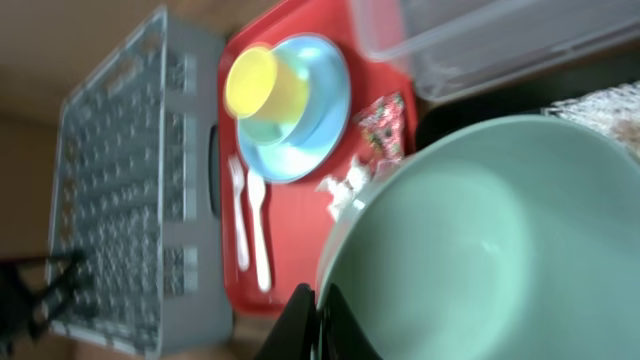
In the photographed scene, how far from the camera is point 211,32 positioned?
51.5cm

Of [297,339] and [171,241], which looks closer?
[297,339]

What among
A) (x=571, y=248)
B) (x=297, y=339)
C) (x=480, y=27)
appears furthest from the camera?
(x=480, y=27)

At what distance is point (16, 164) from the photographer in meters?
0.829

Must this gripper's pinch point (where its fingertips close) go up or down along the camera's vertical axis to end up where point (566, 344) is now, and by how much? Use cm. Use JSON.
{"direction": "down", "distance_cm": 2.9}

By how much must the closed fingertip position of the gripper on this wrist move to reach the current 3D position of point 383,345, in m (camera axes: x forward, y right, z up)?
(0.037, 0.027, -0.033)

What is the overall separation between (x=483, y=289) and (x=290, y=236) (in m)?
0.283

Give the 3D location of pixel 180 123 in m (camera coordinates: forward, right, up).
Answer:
(0.454, -0.191, 0.078)

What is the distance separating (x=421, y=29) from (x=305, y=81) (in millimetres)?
128

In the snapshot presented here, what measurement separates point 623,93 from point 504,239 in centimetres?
18.2

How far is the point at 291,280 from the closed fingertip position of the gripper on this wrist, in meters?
0.314

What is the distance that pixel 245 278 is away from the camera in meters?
0.444

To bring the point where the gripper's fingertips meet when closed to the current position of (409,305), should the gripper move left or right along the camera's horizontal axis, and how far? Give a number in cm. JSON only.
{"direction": "right", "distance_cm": 3.9}

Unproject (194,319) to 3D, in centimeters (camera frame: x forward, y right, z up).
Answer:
(41.6, -15.8, -18.2)

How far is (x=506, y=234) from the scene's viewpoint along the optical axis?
13.7 cm

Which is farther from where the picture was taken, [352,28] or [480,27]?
[352,28]

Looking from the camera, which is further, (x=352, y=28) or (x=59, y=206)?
(x=59, y=206)

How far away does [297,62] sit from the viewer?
371 mm

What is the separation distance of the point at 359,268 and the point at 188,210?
0.371 m

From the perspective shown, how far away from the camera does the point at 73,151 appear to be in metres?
0.731

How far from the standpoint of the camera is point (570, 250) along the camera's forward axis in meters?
0.127

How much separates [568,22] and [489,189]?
0.175 metres

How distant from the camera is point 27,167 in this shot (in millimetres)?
842

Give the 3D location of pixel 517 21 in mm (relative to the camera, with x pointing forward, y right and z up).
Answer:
(212, 132, 104)

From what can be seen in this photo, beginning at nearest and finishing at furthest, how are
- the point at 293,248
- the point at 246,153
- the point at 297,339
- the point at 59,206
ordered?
the point at 297,339 < the point at 293,248 < the point at 246,153 < the point at 59,206

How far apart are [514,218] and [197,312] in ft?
1.328

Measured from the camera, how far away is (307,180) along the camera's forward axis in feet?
1.301
